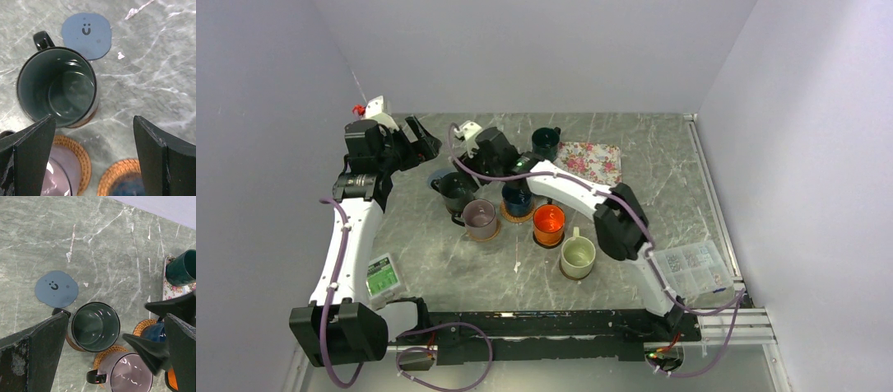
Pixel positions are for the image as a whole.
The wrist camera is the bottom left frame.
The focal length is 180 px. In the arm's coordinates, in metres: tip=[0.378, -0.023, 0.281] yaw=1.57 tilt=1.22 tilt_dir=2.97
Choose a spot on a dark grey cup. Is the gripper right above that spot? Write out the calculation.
Dark grey cup: at (95, 326)
Going straight down, the gripper lands at: (66, 334)
Gap right in the image ~ 0.059 m
Gap up in the image ~ 0.020 m
Image right, in the arm's axes = (cos(yaw), sin(yaw)) = (cos(1.57), sin(1.57)) = (0.001, 1.000)
Image up, in the arm's axes = (-sin(yaw), cos(yaw)) = (-1.000, 0.001)
Move = gap right * image right + gap up * image up = 0.059 * (0.001, 1.000) + 0.020 * (-1.000, 0.001) = (-0.020, 0.059) m
Target = tip + move = (0.378, -0.023) + (-0.020, 0.059) = (0.358, 0.036) m
Distance to move = sqrt((-0.020)**2 + 0.059**2) = 0.062 m
Lined up (within 0.02 m)? 0.062 >= 0.02, so no
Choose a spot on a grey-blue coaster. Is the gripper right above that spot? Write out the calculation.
Grey-blue coaster: at (56, 288)
Going straight down, the gripper lands at: (66, 334)
Gap right in the image ~ -0.033 m
Gap up in the image ~ 0.098 m
Image right, in the arm's axes = (cos(yaw), sin(yaw)) = (cos(1.57), sin(1.57)) = (0.001, 1.000)
Image up, in the arm's axes = (-sin(yaw), cos(yaw)) = (-1.000, 0.001)
Move = gap right * image right + gap up * image up = -0.033 * (0.001, 1.000) + 0.098 * (-1.000, 0.001) = (-0.098, -0.033) m
Target = tip + move = (0.378, -0.023) + (-0.098, -0.033) = (0.280, -0.056) m
Distance to move = sqrt((-0.098)**2 + (-0.033)**2) = 0.103 m
Lined up (within 0.02 m)? 0.103 >= 0.02, so no
